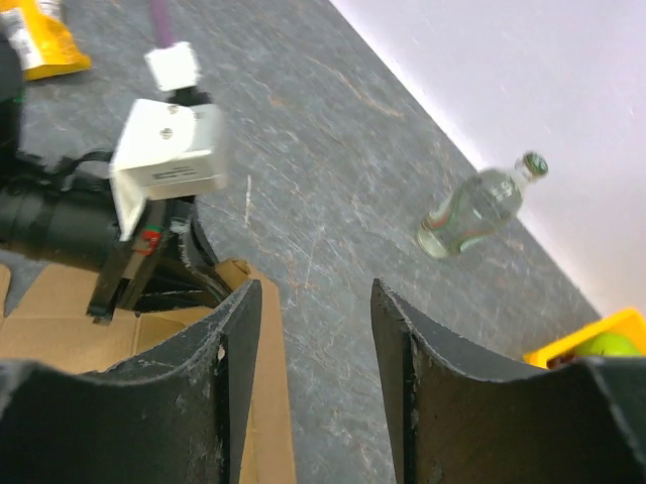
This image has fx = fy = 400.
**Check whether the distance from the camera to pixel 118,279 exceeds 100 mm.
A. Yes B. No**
A

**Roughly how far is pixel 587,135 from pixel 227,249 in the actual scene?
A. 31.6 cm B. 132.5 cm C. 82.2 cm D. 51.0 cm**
D

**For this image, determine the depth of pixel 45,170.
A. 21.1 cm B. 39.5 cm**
A

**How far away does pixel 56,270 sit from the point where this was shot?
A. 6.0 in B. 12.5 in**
B

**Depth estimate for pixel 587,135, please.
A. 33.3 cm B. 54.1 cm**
B

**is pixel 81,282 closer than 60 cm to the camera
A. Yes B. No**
A

